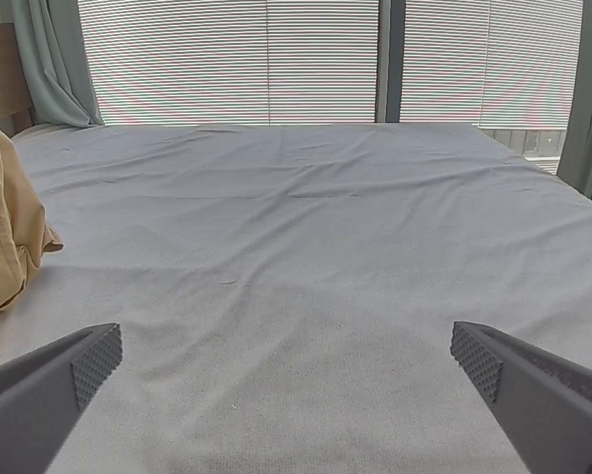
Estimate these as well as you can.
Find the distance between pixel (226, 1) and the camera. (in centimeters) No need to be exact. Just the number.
124
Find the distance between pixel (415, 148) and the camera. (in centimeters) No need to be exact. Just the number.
111
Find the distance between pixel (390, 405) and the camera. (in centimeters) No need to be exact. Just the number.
38
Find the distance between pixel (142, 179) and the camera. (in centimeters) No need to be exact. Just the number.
89
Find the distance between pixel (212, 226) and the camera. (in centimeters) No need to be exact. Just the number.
70
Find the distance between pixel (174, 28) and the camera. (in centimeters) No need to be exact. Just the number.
128
